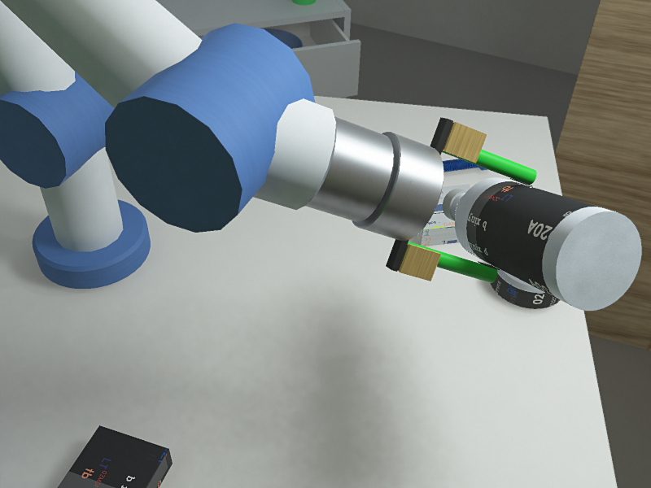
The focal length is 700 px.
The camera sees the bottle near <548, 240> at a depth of 47 cm.
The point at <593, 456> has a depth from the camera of 64 cm.
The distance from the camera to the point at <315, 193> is 46 cm.
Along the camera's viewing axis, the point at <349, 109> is 107 cm out.
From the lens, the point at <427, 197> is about 49 cm away.
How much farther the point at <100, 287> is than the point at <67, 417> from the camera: 13 cm.
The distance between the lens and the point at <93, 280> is 77 cm.
